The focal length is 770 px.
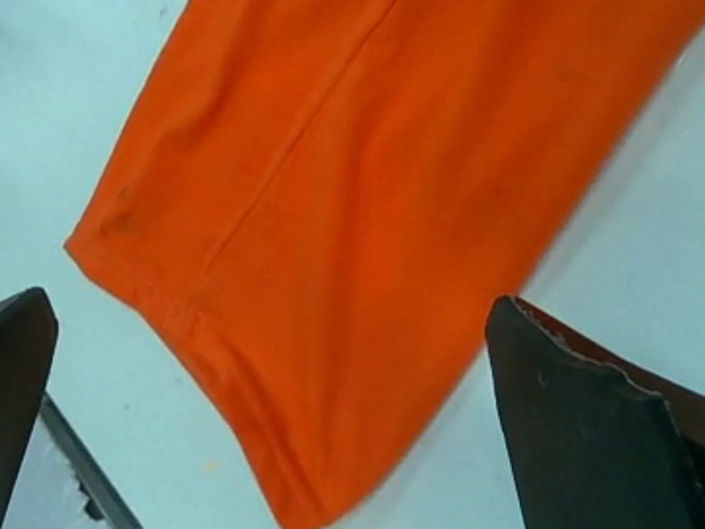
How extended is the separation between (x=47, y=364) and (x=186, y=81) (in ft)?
0.740

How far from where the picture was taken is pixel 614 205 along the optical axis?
0.246 meters

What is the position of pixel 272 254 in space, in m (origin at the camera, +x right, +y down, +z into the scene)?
(-0.033, -0.004, 0.309)

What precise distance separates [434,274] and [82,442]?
0.225m

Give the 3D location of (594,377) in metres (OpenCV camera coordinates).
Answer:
(0.031, 0.015, 0.103)

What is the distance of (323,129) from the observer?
0.296 metres

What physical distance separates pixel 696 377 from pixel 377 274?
0.110 meters

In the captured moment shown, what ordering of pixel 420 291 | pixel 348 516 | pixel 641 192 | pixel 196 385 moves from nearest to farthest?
pixel 641 192, pixel 420 291, pixel 348 516, pixel 196 385

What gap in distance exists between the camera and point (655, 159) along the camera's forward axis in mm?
240

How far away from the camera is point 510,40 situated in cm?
25.8

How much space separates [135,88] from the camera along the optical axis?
1.216 ft

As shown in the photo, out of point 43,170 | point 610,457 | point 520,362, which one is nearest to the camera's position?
point 610,457

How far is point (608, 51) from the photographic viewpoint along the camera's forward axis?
240mm

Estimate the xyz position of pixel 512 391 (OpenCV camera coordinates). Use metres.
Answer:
(0.028, 0.022, 0.139)

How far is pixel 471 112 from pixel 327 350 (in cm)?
10.3

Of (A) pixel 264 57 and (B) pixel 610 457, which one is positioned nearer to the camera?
(B) pixel 610 457

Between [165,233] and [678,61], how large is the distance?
0.723ft

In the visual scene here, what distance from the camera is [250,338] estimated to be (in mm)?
315

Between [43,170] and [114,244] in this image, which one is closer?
[114,244]

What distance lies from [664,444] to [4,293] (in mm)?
414

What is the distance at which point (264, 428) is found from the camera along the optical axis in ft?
0.995

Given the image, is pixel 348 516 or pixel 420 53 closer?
pixel 420 53

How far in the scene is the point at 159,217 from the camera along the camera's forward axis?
34.6 centimetres
